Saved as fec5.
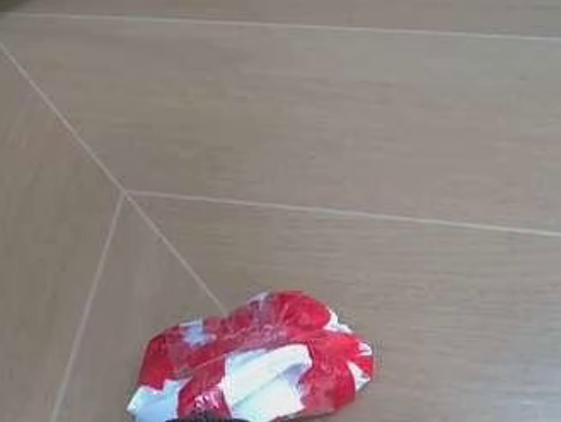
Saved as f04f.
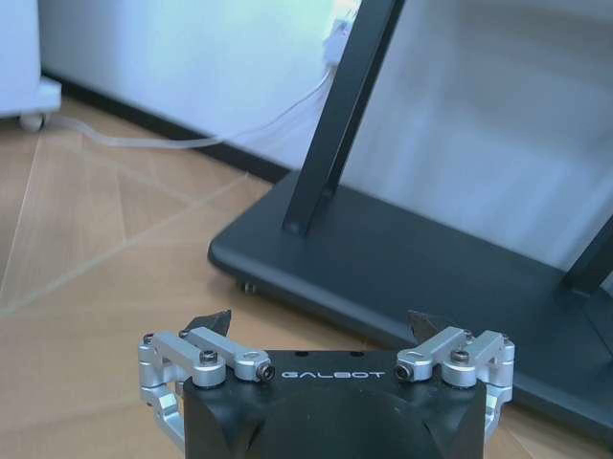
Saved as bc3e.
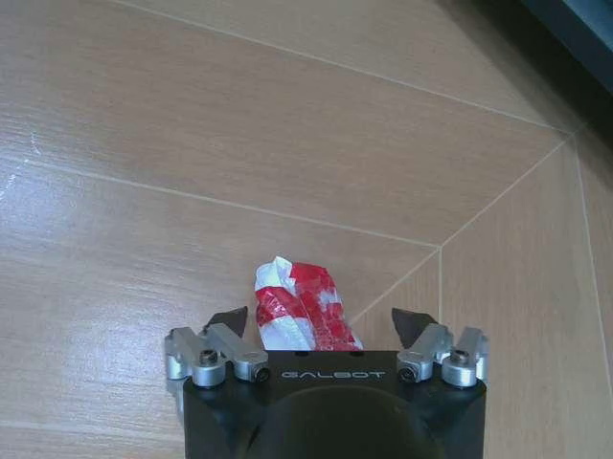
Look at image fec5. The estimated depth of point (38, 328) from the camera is 28.7 cm.
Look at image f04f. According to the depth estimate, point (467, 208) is 82.2 cm from the camera.
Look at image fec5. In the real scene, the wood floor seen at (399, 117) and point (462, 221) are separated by 7.3 cm, point to point.
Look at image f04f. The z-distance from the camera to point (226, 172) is 93.1 cm.
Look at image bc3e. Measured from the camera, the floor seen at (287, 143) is 27.0 cm away.
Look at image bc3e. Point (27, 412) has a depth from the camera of 19.0 cm.
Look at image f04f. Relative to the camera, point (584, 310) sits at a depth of 64.2 cm.
